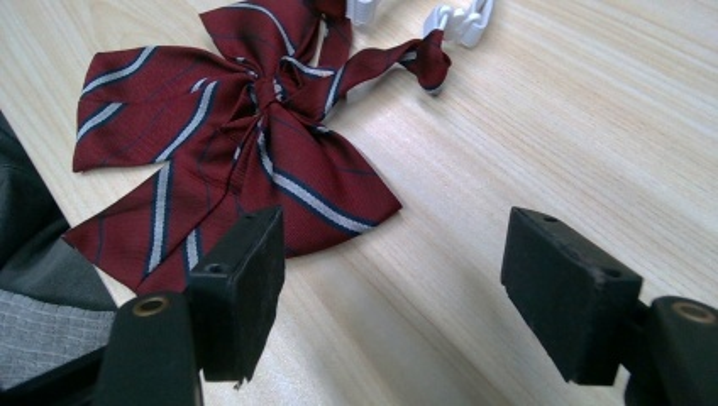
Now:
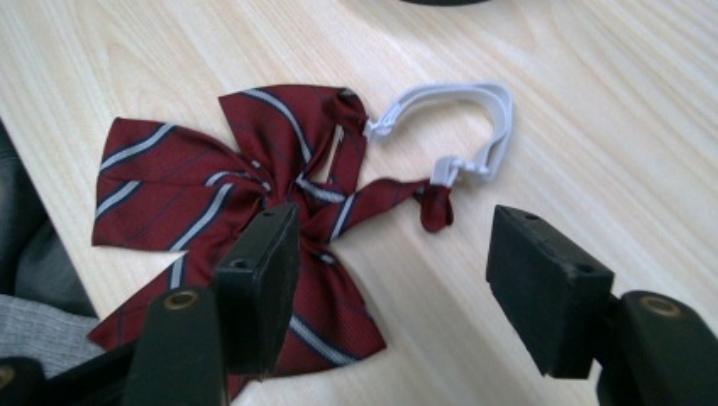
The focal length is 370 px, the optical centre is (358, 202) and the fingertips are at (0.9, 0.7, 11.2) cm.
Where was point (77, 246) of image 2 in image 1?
[57, 178]
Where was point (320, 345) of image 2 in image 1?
[329, 212]
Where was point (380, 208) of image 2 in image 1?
[372, 73]
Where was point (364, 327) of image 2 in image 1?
[374, 192]
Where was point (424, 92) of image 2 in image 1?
out of view
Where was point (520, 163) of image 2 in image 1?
[511, 23]
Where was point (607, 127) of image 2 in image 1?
out of view
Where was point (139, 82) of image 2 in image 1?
[121, 27]
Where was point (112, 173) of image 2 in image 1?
[93, 96]
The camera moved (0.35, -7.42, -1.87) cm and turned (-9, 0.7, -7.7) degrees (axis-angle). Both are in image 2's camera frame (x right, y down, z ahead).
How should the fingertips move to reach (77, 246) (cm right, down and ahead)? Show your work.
Match in image 1: (57, 178)
Lens distortion: small
With the camera's turn undone = (57, 178) rotated by (9, -0.7, 7.7) degrees = (50, 75)
Disparity in y = 75 - 246 = -171 px
Pixels from centre = 75 - 202 = -127 px
Depth = (focal length * move down - pixels from centre * move ahead) / disparity = (370 * (-7.42) - (-127) * (-1.87)) / (-171) = (-2745.4 - 237.49) / (-171) = -2982.89 / (-171) = 17.4 cm
Right of the camera: about -13.4 cm
Down from the camera: about 2.1 cm
Offset = (right, down, depth) - fingertips = (-13.4, 2.1, 17.4) - (0.9, 0.7, 11.2) = (-14.3, 1.4, 6.2) cm
Between the fingers? no
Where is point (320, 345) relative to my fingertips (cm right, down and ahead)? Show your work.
Match in image 1: (329, 212)
Lens distortion: small
With the camera's turn undone = (329, 212) rotated by (9, -0.7, 7.7) degrees = (327, 149)
Disparity in y = 149 - 345 = -196 px
Pixels from centre = 149 - 202 = -53 px
Depth = (focal length * move down - pixels from centre * move ahead) / disparity = (370 * (-7.42) - (-53) * (-1.87)) / (-196) = (-2745.4 - 99.11) / (-196) = -2844.51 / (-196) = 14.5 cm
Right of the camera = (x - centre x) * depth / focal length = (320 - 358) * 14.5 / 370 = -1.5 cm
Down from the camera = (y - centre y) * depth / focal length = (345 - 202) * 14.5 / 370 = 5.6 cm
Offset = (right, down, depth) - fingertips = (-1.5, 5.6, 14.5) - (0.9, 0.7, 11.2) = (-2.4, 4.9, 3.3) cm
Between the fingers? no
